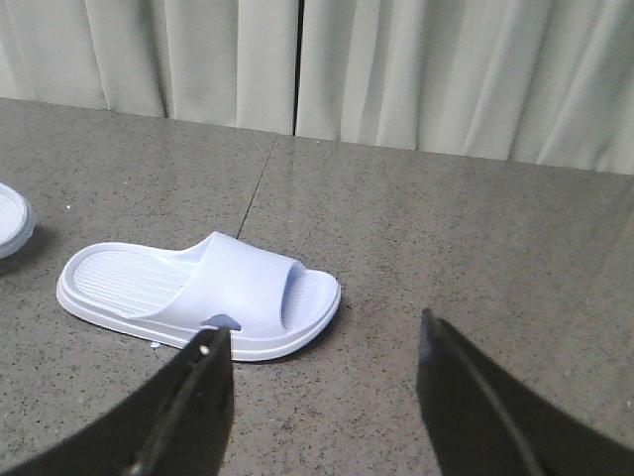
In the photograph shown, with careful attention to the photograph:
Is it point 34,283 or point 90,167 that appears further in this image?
point 90,167

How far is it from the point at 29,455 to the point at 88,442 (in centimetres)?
31.2

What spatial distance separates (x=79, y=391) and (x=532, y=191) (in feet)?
1.930

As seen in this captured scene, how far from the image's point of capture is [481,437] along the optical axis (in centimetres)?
7.7

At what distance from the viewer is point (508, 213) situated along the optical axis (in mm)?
619

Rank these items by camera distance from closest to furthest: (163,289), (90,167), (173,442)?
(173,442) < (163,289) < (90,167)

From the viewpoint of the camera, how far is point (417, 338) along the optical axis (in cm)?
42.9

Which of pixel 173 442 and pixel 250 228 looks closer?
pixel 173 442

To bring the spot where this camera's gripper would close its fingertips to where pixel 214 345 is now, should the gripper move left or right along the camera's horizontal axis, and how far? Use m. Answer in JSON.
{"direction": "left", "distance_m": 0.023}

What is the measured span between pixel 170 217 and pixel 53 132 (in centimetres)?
27.7

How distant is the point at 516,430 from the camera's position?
0.227 feet

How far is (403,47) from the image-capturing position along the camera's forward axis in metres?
0.662

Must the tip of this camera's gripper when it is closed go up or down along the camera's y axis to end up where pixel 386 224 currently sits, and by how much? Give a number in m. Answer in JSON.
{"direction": "up", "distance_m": 0.035}

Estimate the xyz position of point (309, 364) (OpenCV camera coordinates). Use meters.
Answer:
(-0.003, 0.111, 0.396)

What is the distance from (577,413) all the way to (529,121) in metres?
0.462

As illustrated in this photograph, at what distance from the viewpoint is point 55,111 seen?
0.746m

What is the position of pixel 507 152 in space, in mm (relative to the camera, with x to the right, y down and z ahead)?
(292, -112, 739)

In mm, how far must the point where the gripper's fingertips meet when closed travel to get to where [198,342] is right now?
32

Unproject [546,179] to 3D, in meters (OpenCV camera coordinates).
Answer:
(0.334, -0.067, 0.706)

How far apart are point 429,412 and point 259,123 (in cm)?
69.1

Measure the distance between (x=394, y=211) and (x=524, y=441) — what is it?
53.9cm

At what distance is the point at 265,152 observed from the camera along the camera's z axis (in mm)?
699

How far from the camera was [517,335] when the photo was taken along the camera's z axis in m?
0.443

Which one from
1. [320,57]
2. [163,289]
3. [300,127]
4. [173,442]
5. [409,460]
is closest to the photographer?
[173,442]

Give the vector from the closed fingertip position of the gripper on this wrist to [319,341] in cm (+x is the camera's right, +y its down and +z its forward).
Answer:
(0.2, 6.6, 30.1)

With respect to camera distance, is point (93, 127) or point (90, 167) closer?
point (90, 167)

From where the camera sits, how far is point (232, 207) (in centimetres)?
57.4
